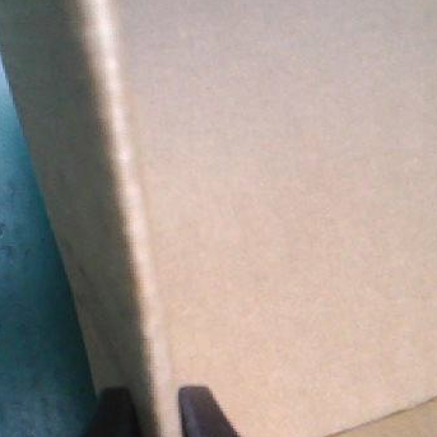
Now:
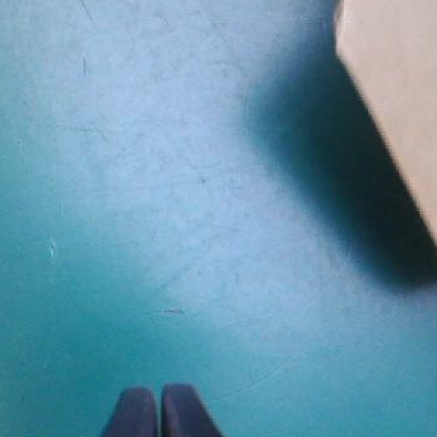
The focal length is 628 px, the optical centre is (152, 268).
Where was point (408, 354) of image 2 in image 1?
out of view
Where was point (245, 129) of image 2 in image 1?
out of view
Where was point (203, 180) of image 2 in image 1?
out of view
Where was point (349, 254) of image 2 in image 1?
out of view
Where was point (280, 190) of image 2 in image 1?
out of view
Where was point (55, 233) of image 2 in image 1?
out of view
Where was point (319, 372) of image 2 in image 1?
out of view
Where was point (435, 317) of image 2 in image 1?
out of view
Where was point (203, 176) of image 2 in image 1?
out of view
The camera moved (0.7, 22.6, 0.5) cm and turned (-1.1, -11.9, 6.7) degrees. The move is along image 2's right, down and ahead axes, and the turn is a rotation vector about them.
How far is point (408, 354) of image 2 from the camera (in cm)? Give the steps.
In image 1: out of view, so can't triangulate
Depth by eye ≈ 25.0 cm
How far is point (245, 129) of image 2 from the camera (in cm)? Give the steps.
In image 1: out of view, so can't triangulate
Depth by eye ≈ 24.6 cm
